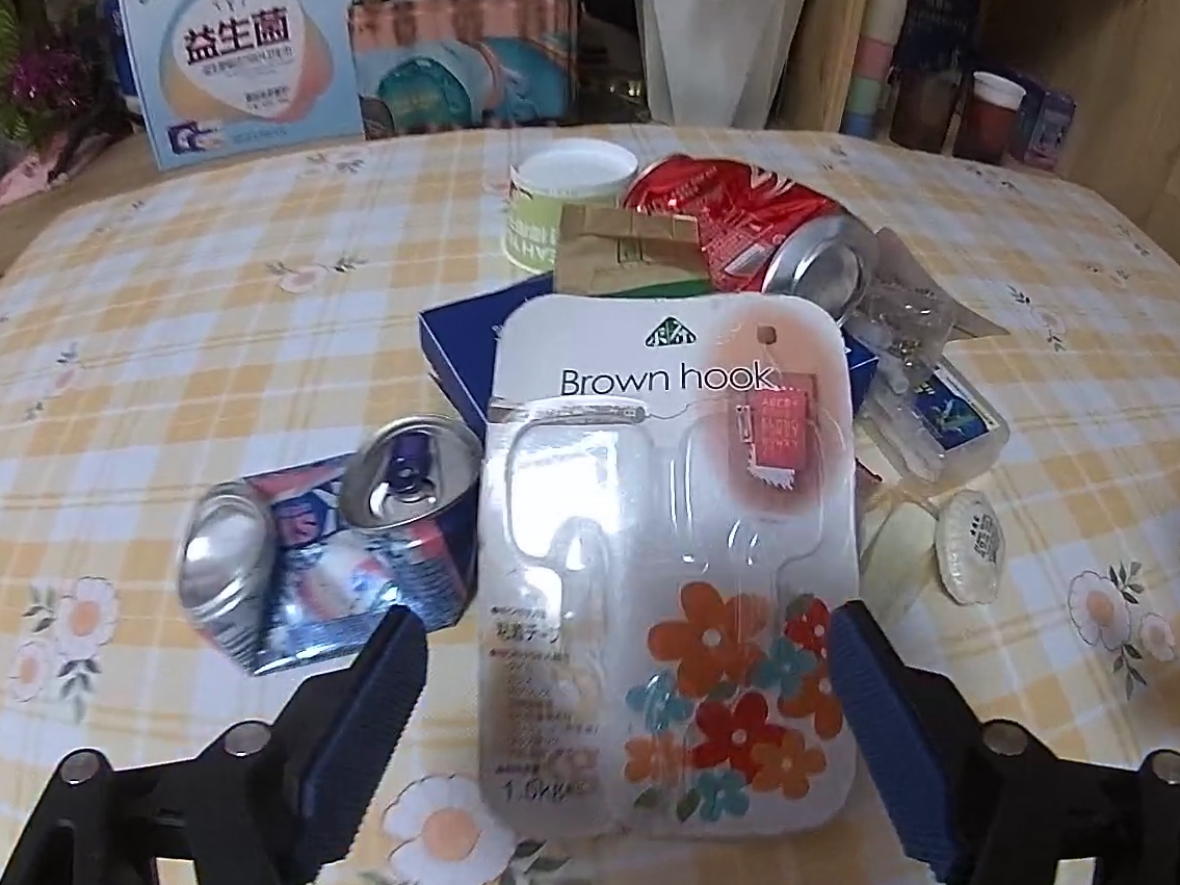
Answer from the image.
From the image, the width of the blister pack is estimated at 0.11 metres.
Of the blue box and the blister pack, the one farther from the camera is the blue box.
